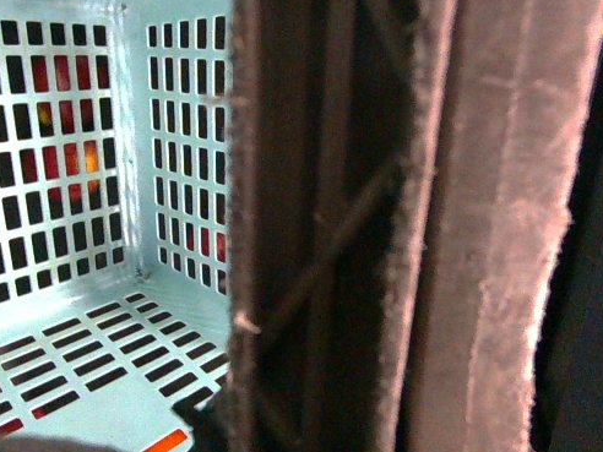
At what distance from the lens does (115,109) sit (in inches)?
13.02

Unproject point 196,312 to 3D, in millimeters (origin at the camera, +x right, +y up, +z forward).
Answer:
(-75, -62, 347)

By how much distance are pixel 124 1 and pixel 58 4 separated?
4.0cm

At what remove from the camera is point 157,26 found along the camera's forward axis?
1.007ft

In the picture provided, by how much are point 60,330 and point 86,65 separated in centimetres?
17.7

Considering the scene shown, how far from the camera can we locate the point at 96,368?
0.295 m

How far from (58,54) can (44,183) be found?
83 mm

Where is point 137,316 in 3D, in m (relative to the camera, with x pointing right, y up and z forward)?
(-0.115, -0.064, 0.342)

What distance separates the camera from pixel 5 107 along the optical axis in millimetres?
282

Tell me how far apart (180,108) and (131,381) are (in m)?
0.172

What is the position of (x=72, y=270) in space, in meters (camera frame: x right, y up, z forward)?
(-0.166, -0.032, 0.348)

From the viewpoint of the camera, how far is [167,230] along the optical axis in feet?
1.166

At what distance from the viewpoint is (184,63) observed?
1.004ft

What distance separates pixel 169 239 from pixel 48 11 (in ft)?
0.548

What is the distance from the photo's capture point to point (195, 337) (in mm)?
324

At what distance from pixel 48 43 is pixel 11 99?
41 millimetres

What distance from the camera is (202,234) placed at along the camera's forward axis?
33.7cm

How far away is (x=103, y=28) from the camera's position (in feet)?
1.014
